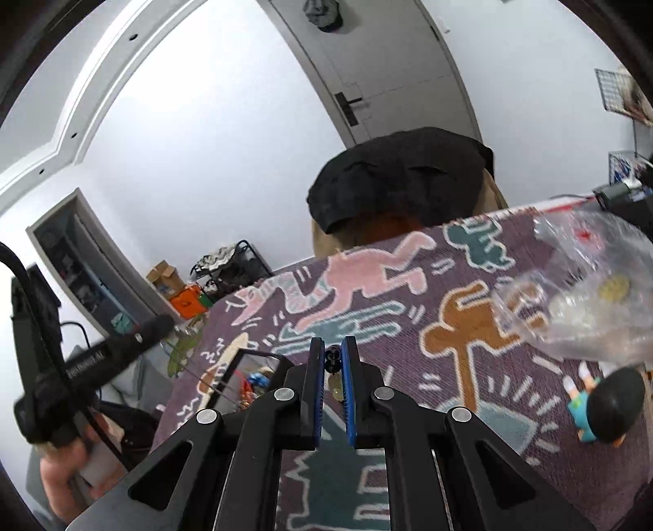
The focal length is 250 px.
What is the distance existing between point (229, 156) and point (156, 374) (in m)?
1.593

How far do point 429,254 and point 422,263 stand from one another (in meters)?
0.019

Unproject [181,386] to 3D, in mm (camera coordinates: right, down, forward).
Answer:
(-322, 226, 441)

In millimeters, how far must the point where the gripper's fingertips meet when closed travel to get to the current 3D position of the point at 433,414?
70

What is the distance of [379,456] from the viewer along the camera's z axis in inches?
8.49

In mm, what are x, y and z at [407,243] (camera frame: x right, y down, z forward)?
(136, -67, 422)

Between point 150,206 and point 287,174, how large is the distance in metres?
1.374

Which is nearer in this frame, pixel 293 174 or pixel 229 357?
pixel 229 357

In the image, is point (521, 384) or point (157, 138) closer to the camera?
point (521, 384)

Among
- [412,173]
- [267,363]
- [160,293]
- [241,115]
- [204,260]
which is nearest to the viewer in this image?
[267,363]

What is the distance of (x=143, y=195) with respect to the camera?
1738mm

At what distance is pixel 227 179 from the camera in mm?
1644

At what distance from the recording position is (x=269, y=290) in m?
0.549

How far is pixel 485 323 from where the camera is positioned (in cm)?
27.0

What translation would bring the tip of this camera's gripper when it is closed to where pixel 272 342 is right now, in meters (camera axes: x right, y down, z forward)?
(-0.105, 0.074, 0.308)

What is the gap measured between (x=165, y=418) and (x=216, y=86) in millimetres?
1835

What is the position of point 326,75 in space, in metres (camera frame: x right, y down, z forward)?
(-0.021, -1.227, 1.132)

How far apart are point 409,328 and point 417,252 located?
0.149 m

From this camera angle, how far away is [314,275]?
498mm

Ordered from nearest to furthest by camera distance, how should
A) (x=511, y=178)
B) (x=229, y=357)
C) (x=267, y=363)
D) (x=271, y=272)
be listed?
(x=267, y=363) → (x=229, y=357) → (x=511, y=178) → (x=271, y=272)

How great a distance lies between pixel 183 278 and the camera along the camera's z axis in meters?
2.373

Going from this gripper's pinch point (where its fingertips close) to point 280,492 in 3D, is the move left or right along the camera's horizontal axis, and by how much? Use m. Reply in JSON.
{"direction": "left", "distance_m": 0.060}

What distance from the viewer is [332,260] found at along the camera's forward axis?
0.478 metres

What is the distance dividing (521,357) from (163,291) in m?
2.924

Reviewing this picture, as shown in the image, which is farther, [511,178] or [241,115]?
[241,115]

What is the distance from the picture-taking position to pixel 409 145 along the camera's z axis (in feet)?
1.758

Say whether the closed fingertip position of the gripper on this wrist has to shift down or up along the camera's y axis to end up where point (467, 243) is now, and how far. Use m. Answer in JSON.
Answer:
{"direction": "up", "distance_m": 0.100}
